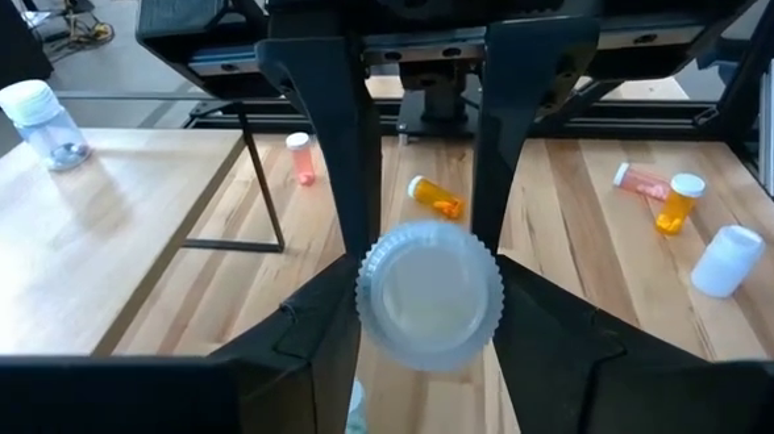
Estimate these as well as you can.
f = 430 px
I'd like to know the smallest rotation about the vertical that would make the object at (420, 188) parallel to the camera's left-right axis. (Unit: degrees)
38
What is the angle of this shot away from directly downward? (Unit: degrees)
46
